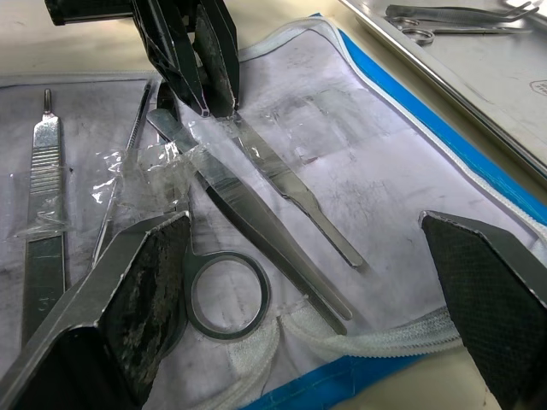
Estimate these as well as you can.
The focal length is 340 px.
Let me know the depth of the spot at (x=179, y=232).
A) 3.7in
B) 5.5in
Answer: A
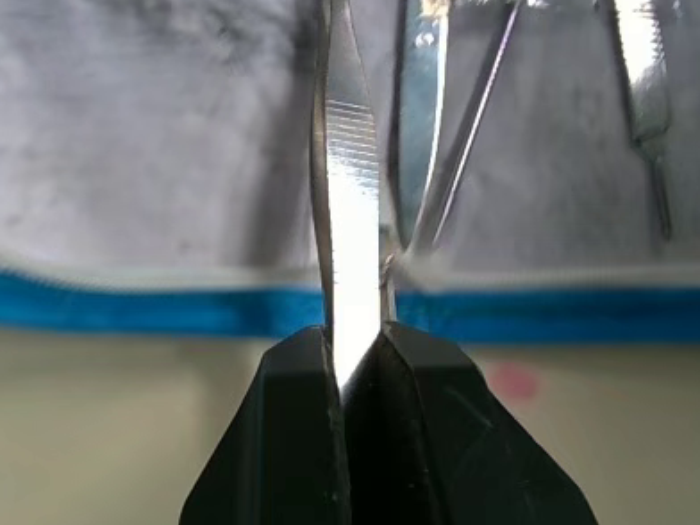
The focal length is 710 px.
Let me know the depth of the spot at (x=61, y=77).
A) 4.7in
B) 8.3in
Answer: A
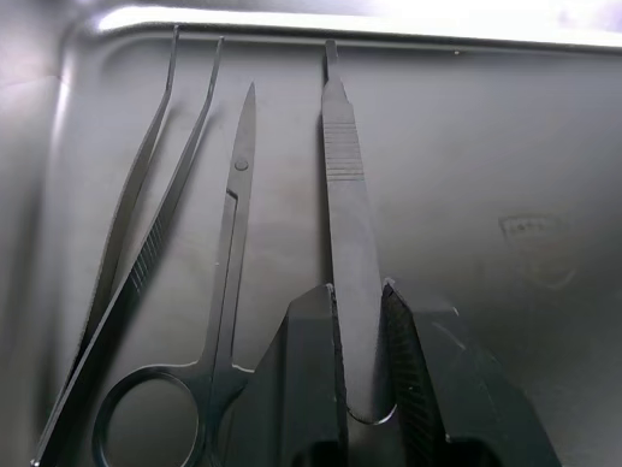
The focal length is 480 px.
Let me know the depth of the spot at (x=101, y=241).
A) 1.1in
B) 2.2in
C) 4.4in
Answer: C
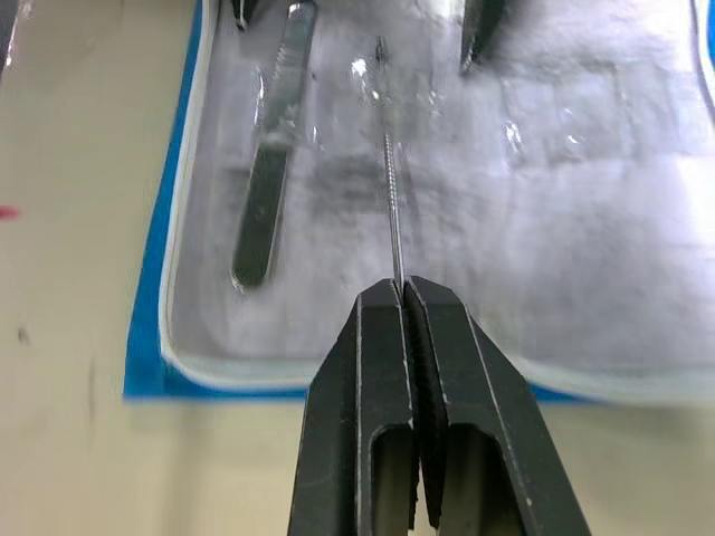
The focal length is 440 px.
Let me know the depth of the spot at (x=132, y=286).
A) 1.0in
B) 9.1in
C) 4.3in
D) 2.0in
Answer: C
